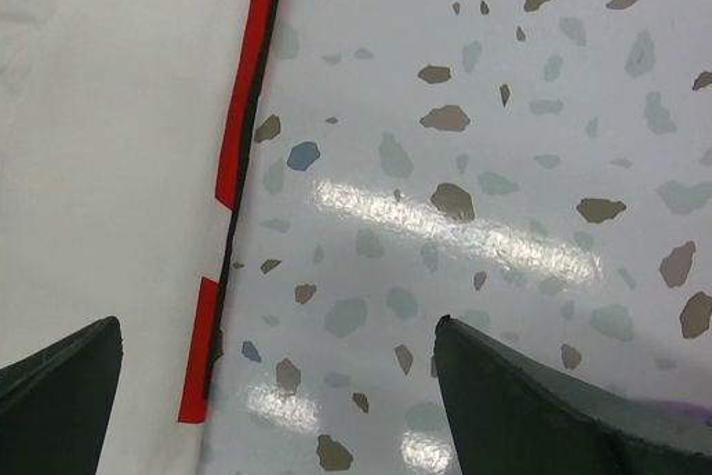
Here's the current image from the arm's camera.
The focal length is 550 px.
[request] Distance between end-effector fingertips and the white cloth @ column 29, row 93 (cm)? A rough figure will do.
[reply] 20 cm
